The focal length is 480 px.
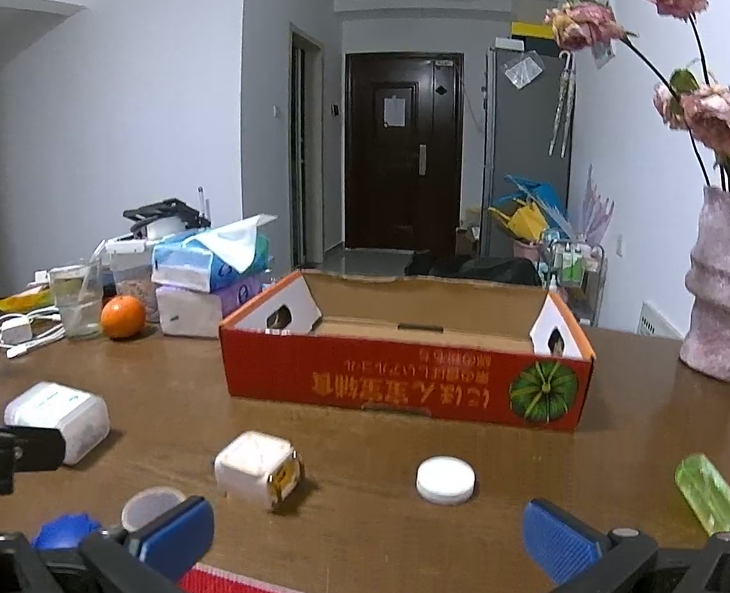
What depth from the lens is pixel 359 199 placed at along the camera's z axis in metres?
4.903

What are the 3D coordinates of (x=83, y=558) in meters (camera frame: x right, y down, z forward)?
(-0.054, 0.046, 0.068)

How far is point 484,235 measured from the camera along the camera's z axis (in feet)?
10.271

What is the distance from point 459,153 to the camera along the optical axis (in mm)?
4565

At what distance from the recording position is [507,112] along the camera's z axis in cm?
280.4

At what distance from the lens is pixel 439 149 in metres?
4.594

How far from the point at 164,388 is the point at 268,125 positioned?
2.987 m

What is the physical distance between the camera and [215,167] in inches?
109.81

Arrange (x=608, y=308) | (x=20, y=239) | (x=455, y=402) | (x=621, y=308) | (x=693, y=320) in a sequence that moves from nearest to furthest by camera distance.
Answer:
(x=455, y=402), (x=693, y=320), (x=621, y=308), (x=608, y=308), (x=20, y=239)

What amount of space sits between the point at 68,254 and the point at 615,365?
3726mm

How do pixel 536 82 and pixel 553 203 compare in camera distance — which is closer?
pixel 553 203

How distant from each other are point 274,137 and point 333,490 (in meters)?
3.251

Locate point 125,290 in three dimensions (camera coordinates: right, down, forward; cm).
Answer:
(-35.2, -2.2, 64.6)

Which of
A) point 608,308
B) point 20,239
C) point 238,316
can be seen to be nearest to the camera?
point 238,316

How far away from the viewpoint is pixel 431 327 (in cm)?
60.6

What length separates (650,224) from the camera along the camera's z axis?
1.418 meters

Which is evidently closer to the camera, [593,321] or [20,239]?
[593,321]

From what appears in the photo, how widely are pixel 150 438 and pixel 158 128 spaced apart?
2.945 metres

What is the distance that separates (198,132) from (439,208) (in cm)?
268.4

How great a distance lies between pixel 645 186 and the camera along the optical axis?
147.0 cm

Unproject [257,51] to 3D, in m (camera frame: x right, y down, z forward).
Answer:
(-0.687, -1.642, 2.788)

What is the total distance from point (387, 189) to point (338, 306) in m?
4.348

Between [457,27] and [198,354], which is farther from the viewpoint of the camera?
[457,27]
